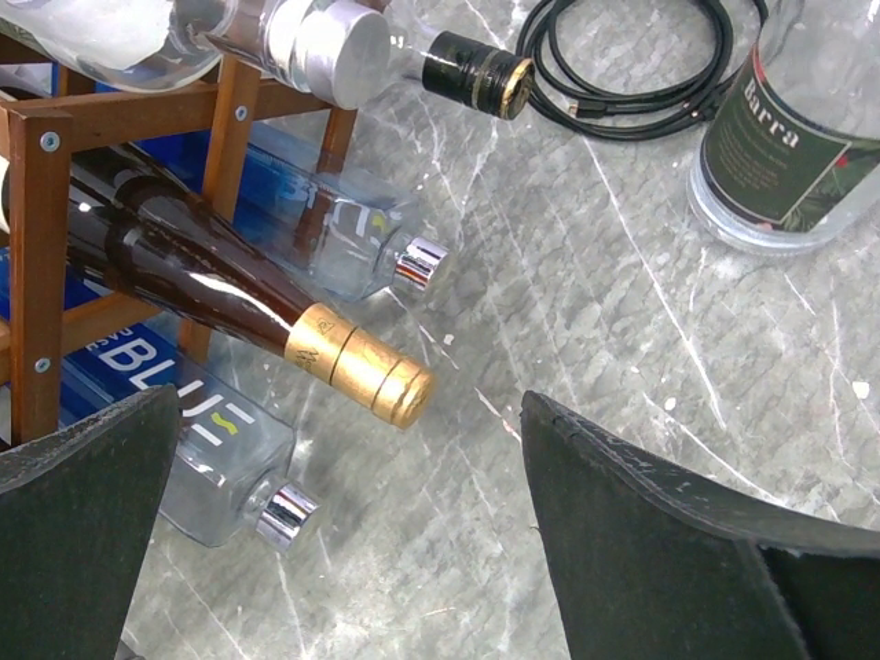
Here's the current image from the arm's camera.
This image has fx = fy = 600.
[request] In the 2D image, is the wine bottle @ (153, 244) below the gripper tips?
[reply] no
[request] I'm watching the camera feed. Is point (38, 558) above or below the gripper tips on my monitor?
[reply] below
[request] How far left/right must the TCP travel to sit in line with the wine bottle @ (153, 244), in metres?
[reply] left 0.097
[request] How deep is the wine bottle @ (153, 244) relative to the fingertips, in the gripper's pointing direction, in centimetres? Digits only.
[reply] 12.5
